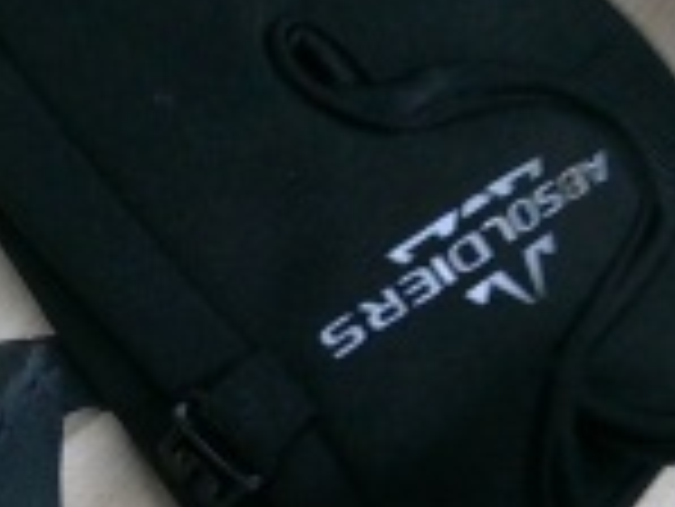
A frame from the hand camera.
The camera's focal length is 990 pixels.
**Question:** So how far away from us is the spot at (38, 6) in this picture, in millimeters? Just the number.
**Answer:** 127

**Question:** Camera-to-spot at (79, 491) range, in millimeters? Just the number.
**Answer:** 120

**Question:** Estimate the real-world distance between the spot at (659, 242) and the spot at (577, 70). Report lengths in millimeters. Just the number.
**Answer:** 31

**Question:** Say the depth of the spot at (328, 156). Report lengths in millimeters. Just the number.
**Answer:** 132

